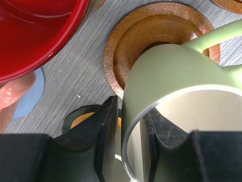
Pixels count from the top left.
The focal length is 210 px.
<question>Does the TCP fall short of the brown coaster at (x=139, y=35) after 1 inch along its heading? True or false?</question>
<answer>True.</answer>
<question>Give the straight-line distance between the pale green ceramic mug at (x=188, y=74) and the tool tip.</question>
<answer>2.2 inches.</answer>
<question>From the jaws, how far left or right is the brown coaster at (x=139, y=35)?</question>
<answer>Right: 0.4 inches.</answer>
